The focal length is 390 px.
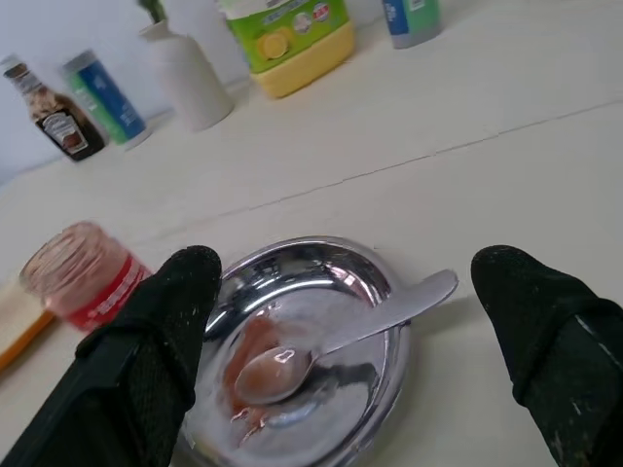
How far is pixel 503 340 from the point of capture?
0.289ft

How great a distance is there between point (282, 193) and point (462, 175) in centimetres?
14.8

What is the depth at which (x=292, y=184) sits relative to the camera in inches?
13.32

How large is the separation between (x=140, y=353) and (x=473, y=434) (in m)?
0.131

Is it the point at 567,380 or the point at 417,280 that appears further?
the point at 417,280

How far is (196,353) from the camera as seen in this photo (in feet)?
0.276

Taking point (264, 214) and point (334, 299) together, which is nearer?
point (334, 299)

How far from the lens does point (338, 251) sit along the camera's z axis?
0.716 feet

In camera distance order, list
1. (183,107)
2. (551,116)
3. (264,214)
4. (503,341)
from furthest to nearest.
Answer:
(183,107) → (264,214) → (551,116) → (503,341)

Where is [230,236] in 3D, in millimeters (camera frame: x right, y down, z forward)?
(-64, 1, 320)

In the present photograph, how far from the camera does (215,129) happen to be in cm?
52.2

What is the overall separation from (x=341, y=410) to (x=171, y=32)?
49.9 centimetres

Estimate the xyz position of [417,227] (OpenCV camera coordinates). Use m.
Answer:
(0.067, -0.006, 0.236)

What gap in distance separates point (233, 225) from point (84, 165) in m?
0.484

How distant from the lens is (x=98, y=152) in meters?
0.694

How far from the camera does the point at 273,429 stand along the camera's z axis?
0.178 m

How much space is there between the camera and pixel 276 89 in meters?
0.489

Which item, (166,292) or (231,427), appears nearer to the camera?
(166,292)

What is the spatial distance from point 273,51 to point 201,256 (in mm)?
422

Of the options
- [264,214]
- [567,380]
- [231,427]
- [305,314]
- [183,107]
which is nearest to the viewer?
[567,380]

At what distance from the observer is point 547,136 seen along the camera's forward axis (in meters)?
0.249

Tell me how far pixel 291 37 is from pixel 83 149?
0.457m

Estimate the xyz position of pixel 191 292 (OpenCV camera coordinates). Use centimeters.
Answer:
(-2.5, 1.2, 8.3)
